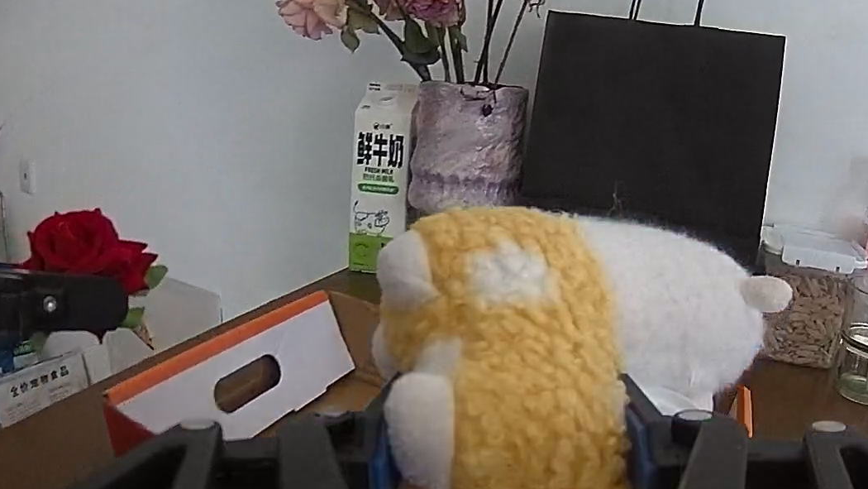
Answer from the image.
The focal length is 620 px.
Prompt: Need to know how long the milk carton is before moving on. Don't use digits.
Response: Twenty-three centimetres

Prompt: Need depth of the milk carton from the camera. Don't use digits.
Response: Seventy-two centimetres

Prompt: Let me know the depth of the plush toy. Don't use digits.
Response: Twelve centimetres

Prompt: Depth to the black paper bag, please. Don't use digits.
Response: Sixty centimetres

